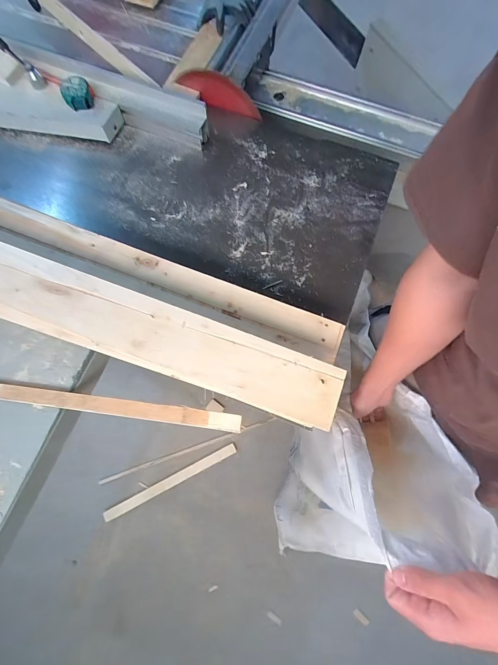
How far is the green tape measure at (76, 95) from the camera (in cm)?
67.8
